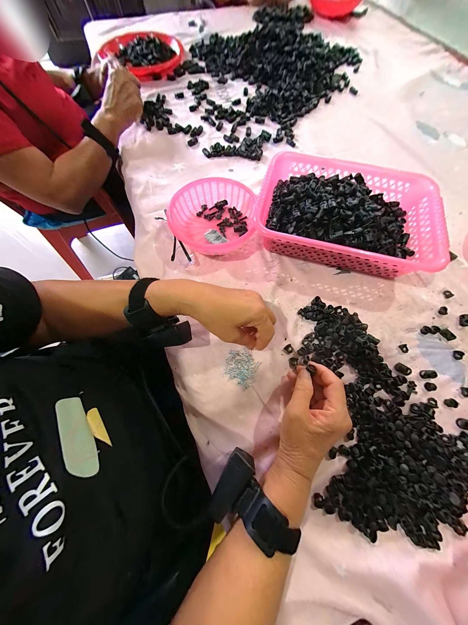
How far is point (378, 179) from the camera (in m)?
0.350
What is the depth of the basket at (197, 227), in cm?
40.1
